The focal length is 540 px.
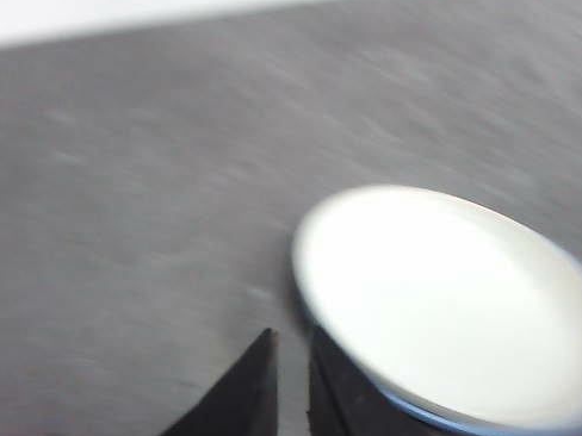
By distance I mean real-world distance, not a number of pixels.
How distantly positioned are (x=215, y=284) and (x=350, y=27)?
0.528 metres

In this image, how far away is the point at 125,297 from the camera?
372 mm

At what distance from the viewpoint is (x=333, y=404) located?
0.088 metres

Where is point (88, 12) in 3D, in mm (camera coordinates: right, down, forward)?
(-261, -266, 702)

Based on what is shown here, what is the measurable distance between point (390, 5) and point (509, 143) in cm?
40.9

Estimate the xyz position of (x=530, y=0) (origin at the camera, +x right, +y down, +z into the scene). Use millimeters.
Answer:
(413, -376, 935)

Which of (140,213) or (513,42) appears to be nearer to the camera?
(140,213)

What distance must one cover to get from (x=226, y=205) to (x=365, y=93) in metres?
0.262

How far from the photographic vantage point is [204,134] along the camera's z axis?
54.1 cm

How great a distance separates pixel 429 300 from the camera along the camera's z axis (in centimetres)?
38.5

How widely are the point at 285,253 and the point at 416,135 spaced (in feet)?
0.760

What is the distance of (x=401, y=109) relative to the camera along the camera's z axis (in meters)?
0.608

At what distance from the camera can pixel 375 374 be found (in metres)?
0.328

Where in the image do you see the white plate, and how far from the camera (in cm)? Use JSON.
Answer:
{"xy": [457, 310], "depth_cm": 37.9}

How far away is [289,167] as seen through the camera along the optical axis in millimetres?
506

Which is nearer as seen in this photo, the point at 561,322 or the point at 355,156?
the point at 561,322

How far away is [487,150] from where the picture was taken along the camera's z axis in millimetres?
550
